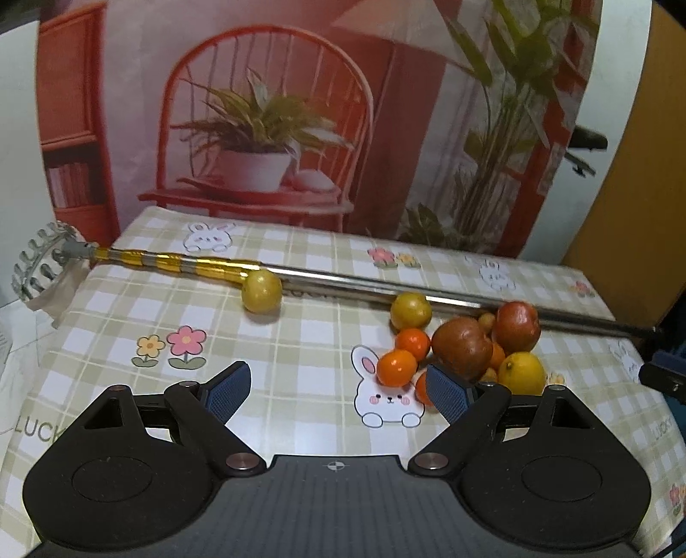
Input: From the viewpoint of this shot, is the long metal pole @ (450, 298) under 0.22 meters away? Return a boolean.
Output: False
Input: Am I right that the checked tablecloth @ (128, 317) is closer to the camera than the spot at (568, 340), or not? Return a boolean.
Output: True
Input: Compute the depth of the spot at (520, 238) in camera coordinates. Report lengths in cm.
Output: Around 79.2 centimeters.
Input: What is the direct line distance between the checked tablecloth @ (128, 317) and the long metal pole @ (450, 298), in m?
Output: Around 0.393 meters.
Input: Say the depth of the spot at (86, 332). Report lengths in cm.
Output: Around 27.5 centimeters.
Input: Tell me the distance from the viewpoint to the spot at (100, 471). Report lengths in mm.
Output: Around 46 millimeters.
